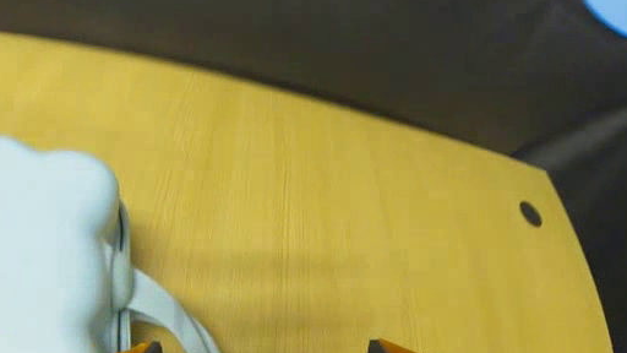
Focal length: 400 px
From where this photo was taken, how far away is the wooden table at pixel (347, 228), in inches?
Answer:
approx. 16.2 in
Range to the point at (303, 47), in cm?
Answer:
approx. 47.3 cm
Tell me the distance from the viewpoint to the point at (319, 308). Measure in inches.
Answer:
approx. 13.2 in
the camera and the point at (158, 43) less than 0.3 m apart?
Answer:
no
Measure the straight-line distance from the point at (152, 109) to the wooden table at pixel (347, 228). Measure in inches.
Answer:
approx. 10.6 in
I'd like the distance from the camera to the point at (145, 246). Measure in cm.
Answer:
approx. 31.1 cm
